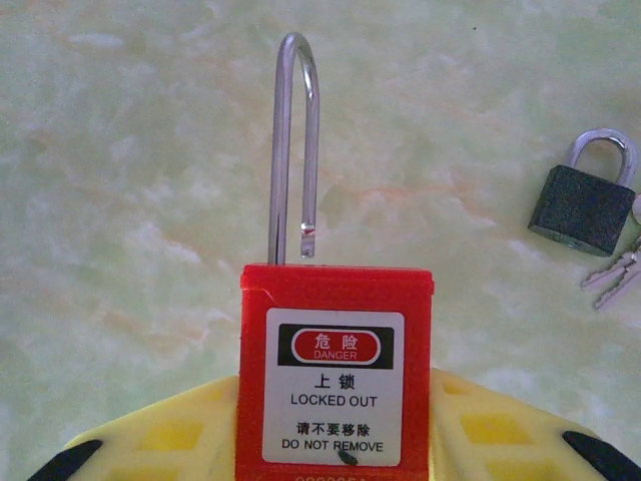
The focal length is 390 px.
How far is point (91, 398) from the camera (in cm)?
18.1
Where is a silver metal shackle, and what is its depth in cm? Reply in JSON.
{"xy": [294, 44], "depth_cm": 18.8}
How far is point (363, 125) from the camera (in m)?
0.181
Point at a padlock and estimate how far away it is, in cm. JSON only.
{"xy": [582, 210], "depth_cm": 15.4}
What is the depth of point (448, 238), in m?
0.171
